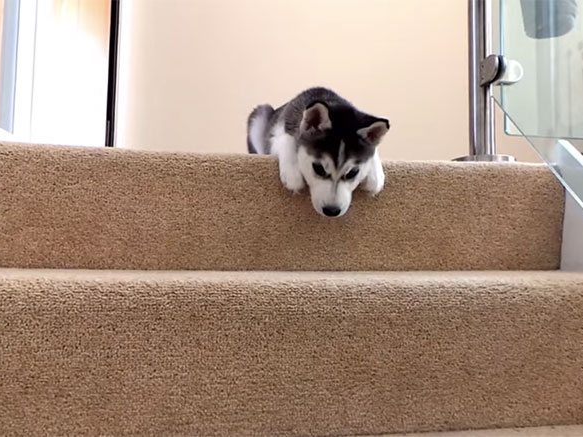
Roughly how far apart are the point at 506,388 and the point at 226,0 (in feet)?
8.88

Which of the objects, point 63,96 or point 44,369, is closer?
point 44,369

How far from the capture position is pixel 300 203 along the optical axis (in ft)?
4.40

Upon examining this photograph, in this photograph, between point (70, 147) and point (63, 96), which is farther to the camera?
point (63, 96)

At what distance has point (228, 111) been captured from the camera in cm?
316

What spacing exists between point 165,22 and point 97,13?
41 centimetres

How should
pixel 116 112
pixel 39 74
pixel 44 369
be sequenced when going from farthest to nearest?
pixel 116 112
pixel 39 74
pixel 44 369

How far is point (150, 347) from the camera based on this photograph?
0.99 meters

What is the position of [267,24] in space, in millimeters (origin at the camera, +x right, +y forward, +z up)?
(-130, 3185, 1061)

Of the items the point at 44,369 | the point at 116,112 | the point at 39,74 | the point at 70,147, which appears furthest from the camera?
the point at 116,112

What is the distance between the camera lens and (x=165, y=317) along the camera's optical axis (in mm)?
990

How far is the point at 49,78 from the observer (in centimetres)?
233

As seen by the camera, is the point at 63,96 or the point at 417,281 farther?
the point at 63,96

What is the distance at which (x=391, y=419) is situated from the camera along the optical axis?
3.29 ft

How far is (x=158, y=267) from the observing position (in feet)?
4.21

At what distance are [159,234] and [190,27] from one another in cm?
216

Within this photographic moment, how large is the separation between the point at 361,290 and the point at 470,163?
0.58m

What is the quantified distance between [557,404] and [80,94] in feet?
7.79

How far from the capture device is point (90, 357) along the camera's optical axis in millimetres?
971

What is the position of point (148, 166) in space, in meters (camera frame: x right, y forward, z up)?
(-0.32, 1.31, 0.12)

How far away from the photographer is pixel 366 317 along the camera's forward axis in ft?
3.38

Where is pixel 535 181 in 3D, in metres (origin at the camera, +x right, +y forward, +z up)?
(0.61, 1.42, 0.09)

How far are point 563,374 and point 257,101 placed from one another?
2415 millimetres
